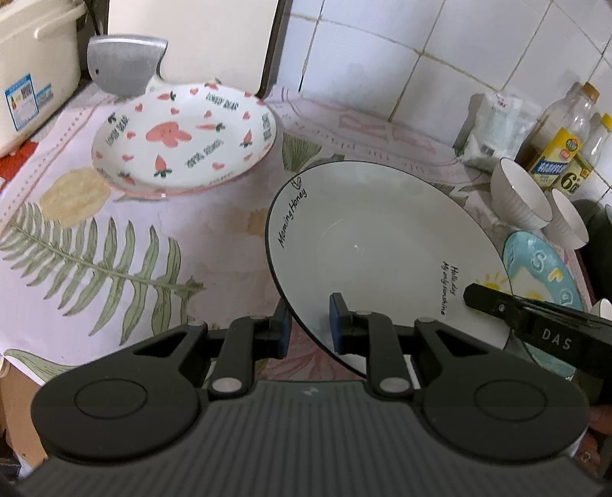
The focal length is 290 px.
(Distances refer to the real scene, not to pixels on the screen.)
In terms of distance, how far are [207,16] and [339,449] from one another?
16.33 inches

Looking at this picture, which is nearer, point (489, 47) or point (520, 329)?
point (520, 329)

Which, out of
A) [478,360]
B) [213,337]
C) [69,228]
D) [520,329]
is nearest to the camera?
[478,360]

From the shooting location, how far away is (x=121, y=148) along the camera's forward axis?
252 millimetres

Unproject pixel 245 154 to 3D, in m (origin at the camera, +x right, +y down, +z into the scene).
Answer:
(-0.064, -0.084, 0.282)

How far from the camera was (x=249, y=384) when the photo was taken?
61mm

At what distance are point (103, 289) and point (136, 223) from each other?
6.7 cm

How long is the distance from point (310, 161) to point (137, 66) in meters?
0.293

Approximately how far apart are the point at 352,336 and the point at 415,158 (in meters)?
0.336

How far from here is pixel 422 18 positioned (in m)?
0.279

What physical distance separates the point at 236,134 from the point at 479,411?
0.324 m

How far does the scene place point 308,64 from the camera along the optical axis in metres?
0.364

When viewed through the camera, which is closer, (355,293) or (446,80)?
(355,293)

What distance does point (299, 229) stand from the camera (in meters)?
0.194

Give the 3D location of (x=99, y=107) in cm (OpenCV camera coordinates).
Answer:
(-29.2, -17.9, 29.0)

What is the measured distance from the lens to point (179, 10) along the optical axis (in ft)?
0.850

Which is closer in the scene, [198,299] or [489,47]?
[198,299]

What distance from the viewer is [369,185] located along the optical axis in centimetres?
23.8

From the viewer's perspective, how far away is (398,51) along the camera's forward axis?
12.89 inches

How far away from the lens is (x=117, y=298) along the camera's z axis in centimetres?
17.9

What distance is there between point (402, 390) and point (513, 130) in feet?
1.548

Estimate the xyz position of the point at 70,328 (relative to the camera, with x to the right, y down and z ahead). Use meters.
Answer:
(-0.182, 0.072, 0.153)

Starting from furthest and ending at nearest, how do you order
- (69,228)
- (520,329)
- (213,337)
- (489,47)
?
(489,47)
(69,228)
(520,329)
(213,337)
